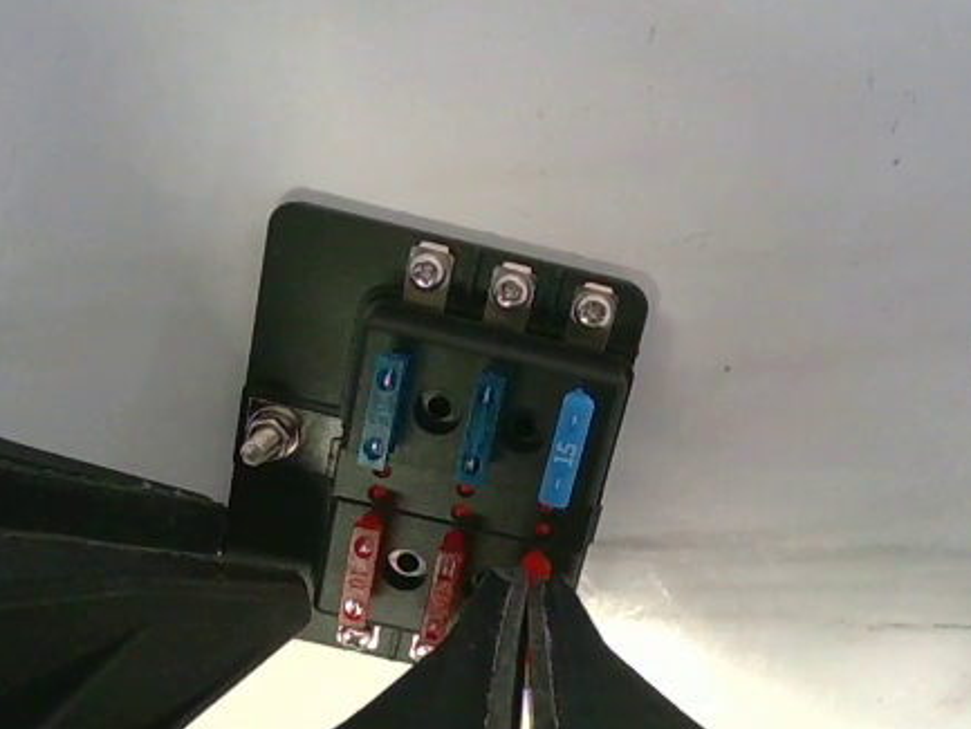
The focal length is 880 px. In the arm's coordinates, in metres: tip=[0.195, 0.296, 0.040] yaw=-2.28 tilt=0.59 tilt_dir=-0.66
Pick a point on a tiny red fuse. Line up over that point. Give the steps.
Tiny red fuse: pixel (364, 548)
Going straight down, the gripper lands at: (516, 550)
Offset right in the picture ≈ -0.029 m
Offset up in the picture ≈ 0.000 m
Picture right, in the arm's axes = (cos(yaw), sin(yaw)) = (cos(-2.28), sin(-2.28)) = (-0.651, -0.759)
Picture up, in the arm's axes = (-sin(yaw), cos(yaw)) = (0.759, -0.651)
Move = offset right × picture right + offset up × picture up = -0.029 × (-0.651, -0.759) + 0.000 × (0.759, -0.651) = (0.019, 0.022) m
Target = tip + move = (0.195, 0.296) + (0.019, 0.022) = (0.214, 0.318) m
Length of the move = √(0.019² + 0.022²) = 0.029 m
Lined up to begin with (within 0.02 m)? 0.029 ≥ 0.02, so no
